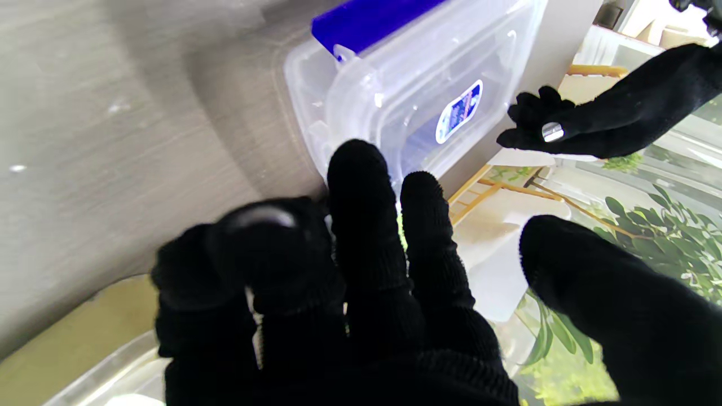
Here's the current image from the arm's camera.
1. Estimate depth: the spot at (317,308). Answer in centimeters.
That's 7.2 centimeters.
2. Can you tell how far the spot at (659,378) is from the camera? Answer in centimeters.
Roughly 4.8 centimeters from the viewpoint.
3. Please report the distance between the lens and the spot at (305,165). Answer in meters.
Its depth is about 0.252 meters.
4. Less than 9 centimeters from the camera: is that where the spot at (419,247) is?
No.
